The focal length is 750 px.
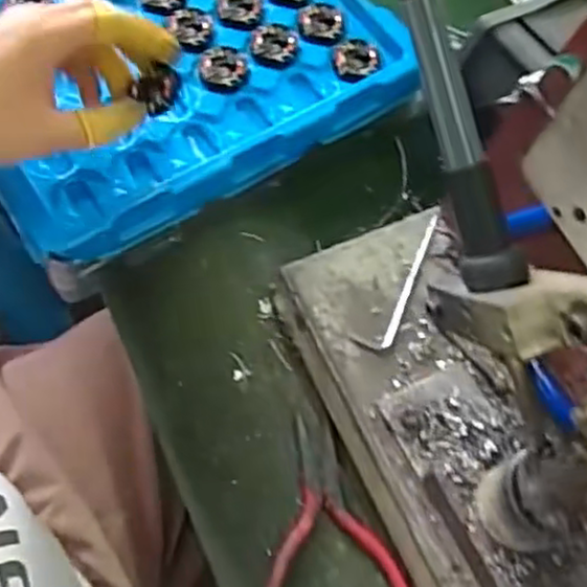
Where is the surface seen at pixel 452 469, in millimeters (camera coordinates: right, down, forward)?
(69, 76, 348)

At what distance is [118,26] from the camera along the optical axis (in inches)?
14.29

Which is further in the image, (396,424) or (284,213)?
(284,213)

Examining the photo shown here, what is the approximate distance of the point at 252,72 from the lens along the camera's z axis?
18.35 inches

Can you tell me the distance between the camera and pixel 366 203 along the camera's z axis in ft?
1.581

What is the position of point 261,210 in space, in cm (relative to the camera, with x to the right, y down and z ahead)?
(-2.1, -5.3, 47.9)

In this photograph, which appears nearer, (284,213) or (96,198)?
(96,198)

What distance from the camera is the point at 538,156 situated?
260mm

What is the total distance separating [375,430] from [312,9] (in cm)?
27.7

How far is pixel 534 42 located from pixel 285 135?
14.3cm

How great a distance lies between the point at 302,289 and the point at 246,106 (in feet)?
0.426

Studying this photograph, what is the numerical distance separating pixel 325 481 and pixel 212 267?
14.2 centimetres

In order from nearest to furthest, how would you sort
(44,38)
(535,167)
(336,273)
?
1. (535,167)
2. (44,38)
3. (336,273)

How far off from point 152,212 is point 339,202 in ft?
0.421

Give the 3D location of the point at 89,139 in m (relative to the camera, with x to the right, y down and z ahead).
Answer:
(-0.103, -0.077, 0.367)

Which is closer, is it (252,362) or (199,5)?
(252,362)

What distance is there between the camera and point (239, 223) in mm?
475

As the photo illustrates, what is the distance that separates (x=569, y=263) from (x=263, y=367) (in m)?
0.211

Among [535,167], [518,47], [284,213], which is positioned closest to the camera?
[535,167]

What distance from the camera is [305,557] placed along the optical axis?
40.2 centimetres

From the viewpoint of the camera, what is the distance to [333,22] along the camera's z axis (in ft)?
1.610

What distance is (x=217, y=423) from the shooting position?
1.384 ft

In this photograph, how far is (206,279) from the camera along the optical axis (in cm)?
45.8
